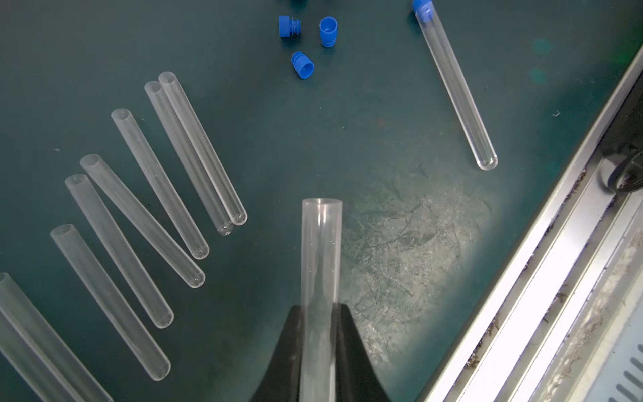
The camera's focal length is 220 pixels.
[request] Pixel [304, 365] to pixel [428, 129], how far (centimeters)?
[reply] 20 cm
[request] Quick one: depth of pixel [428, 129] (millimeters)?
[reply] 198 mm
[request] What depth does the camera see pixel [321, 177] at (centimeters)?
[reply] 20 cm
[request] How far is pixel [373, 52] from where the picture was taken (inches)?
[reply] 8 in
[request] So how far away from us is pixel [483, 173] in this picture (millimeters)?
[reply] 192 mm
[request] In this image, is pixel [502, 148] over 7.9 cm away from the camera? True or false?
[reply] true
